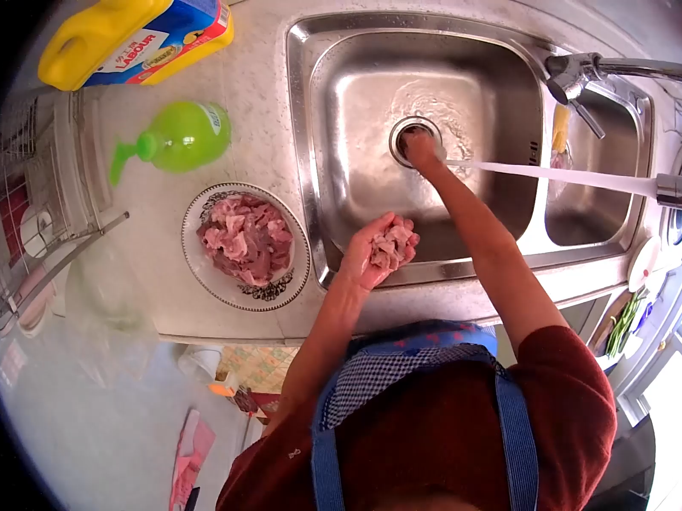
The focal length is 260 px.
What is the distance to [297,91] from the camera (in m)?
0.288

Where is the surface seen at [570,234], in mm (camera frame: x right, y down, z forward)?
(661, -61, 543)

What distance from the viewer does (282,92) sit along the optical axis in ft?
0.874

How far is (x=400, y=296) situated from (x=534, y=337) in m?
0.230

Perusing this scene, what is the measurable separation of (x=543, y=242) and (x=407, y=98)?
387 mm

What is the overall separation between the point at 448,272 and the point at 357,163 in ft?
0.942

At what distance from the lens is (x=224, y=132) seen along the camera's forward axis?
267 mm

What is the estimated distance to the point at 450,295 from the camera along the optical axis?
39.9 cm

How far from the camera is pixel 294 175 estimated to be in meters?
0.319

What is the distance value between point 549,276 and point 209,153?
581 millimetres

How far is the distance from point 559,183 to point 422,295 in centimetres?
44.1

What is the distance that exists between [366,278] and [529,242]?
30.8 cm

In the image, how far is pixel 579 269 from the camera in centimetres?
36.6

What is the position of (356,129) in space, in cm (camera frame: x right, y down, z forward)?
(2.5, -25.2, 48.0)

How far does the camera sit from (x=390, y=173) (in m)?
0.525

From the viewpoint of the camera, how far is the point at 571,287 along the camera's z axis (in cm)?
38.1

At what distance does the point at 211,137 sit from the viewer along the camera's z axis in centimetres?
24.8

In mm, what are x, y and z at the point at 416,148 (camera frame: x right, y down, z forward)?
(134, -195, 434)
